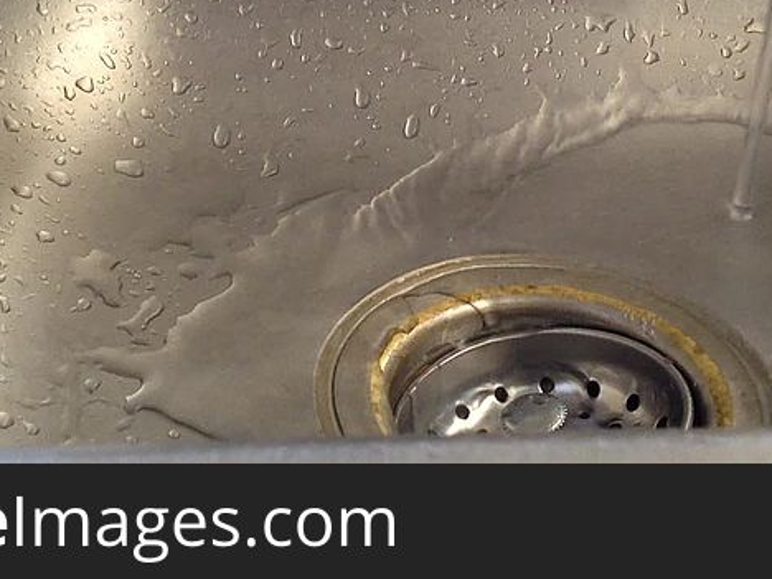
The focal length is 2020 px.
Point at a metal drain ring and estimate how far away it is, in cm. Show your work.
Position in the image: (530, 319)
Edge pixels: (322, 352), (761, 362)
Size in the image = √((761 − 322)² + (362 − 352)²) = 439 px
Physical size ≈ 11.0 cm
Depth = focal length × physical size ÷ size in the image = 2020 × 11.0 ÷ 439 = 50.6 cm
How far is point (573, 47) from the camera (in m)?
0.570
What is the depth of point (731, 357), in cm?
49.6
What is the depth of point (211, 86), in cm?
55.8
